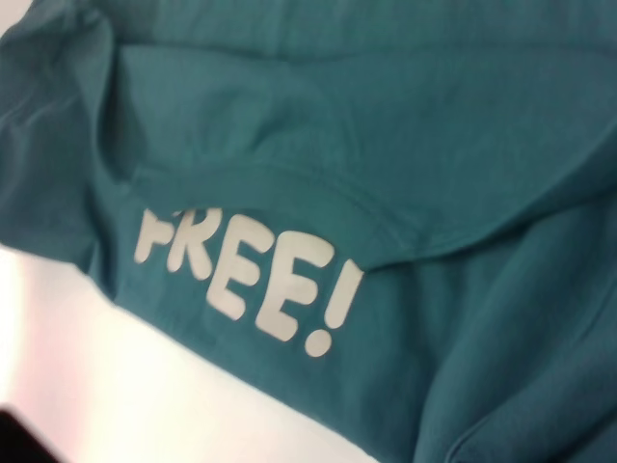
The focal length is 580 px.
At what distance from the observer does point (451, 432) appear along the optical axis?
0.780ft

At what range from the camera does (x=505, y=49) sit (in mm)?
257

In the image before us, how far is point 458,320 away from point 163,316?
0.181 m

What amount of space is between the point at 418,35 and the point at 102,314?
0.866ft

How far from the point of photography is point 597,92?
0.761 feet

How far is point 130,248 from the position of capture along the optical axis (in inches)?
14.85

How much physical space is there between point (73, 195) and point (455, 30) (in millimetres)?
279

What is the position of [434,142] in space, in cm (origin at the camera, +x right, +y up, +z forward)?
(5.5, 4.2, 27.1)

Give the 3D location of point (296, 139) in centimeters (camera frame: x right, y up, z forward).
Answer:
(-1.0, 5.1, 31.3)

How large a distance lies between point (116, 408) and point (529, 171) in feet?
0.916

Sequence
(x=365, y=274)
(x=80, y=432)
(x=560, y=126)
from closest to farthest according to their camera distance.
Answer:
(x=560, y=126), (x=365, y=274), (x=80, y=432)

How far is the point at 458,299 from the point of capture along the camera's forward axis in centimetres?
25.1

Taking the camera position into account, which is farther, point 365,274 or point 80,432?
point 80,432

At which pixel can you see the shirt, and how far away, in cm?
[386,116], 28.3 cm

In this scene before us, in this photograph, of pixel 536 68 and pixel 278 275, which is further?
pixel 278 275

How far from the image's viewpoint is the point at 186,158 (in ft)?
1.184

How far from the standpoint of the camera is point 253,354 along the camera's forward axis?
12.03 inches

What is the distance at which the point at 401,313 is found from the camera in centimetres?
26.2
